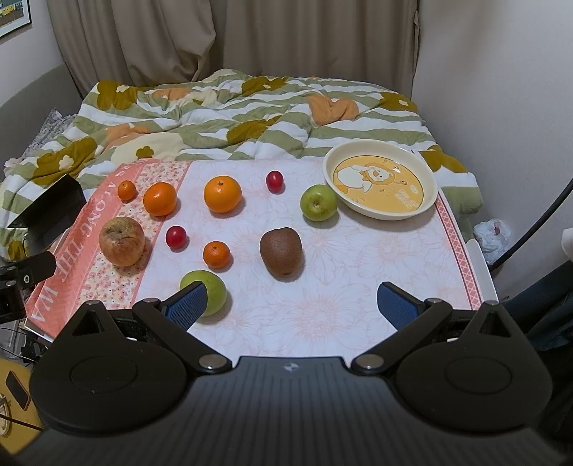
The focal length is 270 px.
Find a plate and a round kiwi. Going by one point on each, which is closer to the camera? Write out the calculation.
Plate: at (428, 206), depth: about 36.8 cm
Round kiwi: at (281, 251), depth: about 32.2 cm
Compare the depths: 32.2 < 36.8
Closer: round kiwi
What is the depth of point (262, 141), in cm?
78.4
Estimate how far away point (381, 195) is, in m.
0.426
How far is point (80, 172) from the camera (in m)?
0.816
